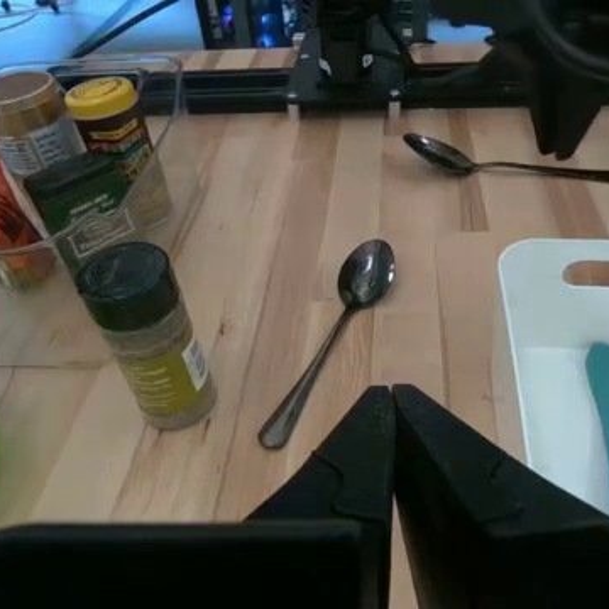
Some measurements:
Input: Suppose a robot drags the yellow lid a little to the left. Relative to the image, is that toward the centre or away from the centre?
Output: away from the centre
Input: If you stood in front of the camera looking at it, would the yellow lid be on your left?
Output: no
